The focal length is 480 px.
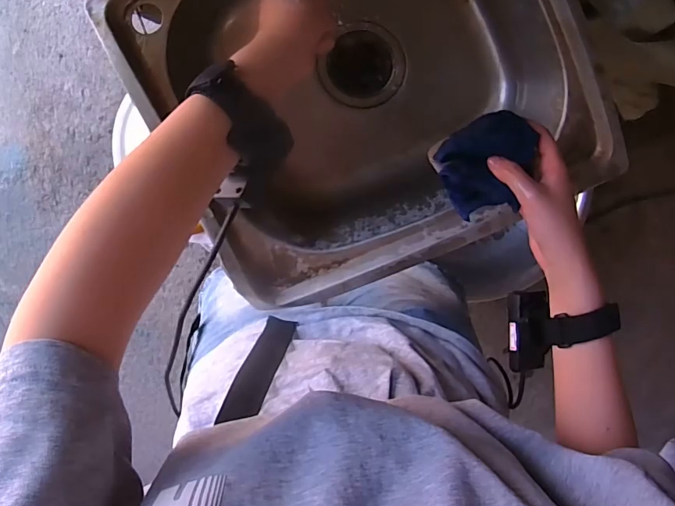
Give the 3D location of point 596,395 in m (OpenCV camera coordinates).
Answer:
(0.207, 0.109, 0.327)

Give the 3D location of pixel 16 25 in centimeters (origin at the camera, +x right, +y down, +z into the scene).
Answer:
(-104.3, -77.7, 121.4)

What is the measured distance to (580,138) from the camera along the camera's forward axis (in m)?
0.454

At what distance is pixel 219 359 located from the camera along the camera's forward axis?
0.505m

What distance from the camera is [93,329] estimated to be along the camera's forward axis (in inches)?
8.39

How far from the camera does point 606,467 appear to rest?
221mm

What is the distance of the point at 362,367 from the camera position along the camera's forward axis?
39.6 centimetres

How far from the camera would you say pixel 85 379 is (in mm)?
197

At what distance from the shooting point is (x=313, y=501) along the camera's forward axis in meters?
0.201

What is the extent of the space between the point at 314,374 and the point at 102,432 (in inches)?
8.82

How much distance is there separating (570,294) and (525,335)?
0.181 feet

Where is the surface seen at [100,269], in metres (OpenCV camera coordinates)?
(-0.115, 0.008, 0.216)

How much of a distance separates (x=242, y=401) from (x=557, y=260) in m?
0.280

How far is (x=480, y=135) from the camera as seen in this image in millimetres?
382

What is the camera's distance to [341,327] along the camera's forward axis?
0.494 m

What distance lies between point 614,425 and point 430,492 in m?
0.210

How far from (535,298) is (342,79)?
36.0 centimetres

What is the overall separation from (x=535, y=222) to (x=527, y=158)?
0.181 feet
